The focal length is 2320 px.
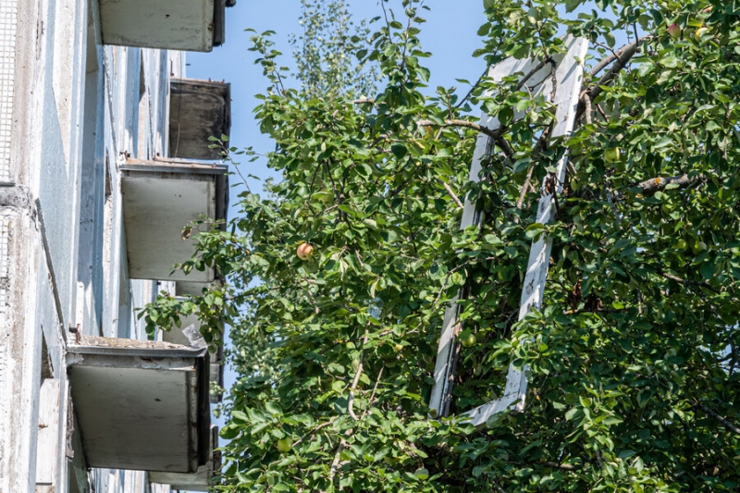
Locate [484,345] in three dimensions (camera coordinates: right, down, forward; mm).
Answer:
(713, 618, 14469)

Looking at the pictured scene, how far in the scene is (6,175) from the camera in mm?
8289

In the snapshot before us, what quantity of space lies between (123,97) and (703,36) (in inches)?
358

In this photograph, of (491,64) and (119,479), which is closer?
(491,64)

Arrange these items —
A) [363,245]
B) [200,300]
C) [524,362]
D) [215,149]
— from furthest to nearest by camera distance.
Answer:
[215,149] → [200,300] → [363,245] → [524,362]

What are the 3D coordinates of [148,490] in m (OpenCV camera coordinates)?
(-3.12, 3.44, 32.66)

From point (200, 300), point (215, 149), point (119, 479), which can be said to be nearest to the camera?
point (200, 300)

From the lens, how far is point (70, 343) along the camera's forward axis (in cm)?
1259

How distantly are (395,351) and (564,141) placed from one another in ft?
6.93

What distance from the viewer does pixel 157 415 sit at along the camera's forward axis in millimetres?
13609

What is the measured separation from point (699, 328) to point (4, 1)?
7.22 metres

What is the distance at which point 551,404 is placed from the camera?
13773 millimetres

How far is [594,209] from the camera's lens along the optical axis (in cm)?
1355

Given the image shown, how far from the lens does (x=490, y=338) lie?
1494 cm

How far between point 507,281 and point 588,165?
1.09 metres

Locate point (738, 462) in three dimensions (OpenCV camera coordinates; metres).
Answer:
(2.17, 1.28, 13.66)

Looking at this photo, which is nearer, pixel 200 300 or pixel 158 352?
pixel 158 352

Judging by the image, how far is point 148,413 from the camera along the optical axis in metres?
13.6

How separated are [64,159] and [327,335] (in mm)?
4093

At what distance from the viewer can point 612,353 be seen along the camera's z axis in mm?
13625

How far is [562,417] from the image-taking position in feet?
46.6

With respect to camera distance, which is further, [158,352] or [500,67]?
[500,67]

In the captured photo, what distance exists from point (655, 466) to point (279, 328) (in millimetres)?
4357
